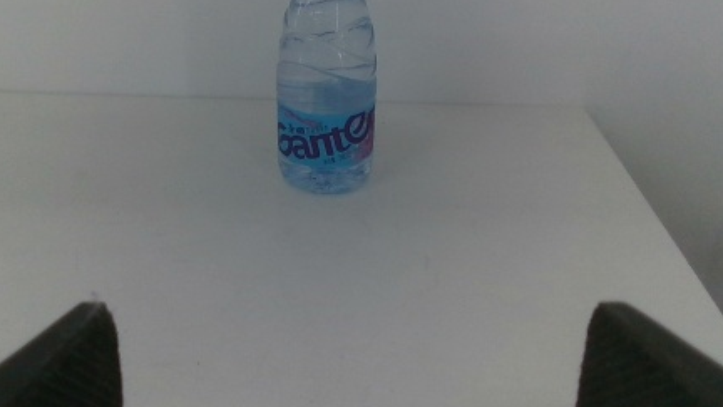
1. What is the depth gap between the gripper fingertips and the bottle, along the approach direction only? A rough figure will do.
367 millimeters.
